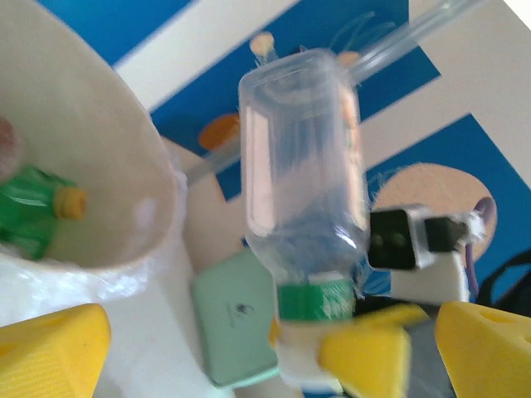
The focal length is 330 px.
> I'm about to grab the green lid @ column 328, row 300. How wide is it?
1.7 centimeters
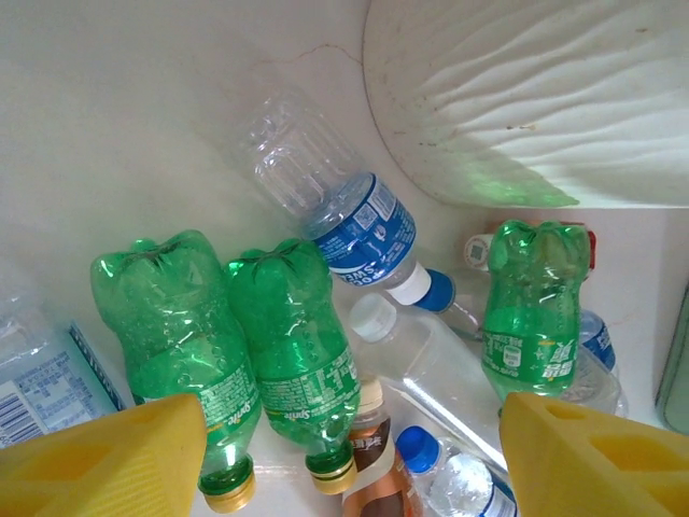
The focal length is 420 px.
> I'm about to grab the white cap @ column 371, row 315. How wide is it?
3.2 centimeters
